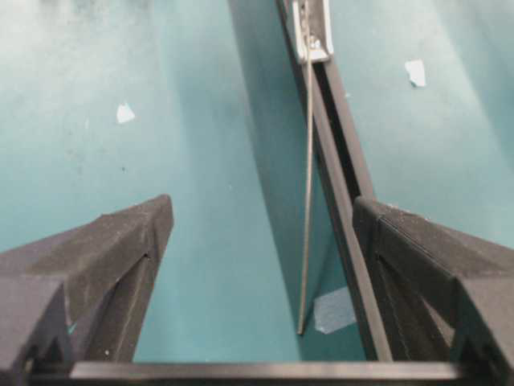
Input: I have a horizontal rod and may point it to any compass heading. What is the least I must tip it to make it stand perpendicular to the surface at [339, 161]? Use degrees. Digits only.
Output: 71
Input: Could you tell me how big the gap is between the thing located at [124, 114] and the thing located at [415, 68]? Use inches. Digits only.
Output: 7
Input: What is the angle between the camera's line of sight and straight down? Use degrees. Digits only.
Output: 24
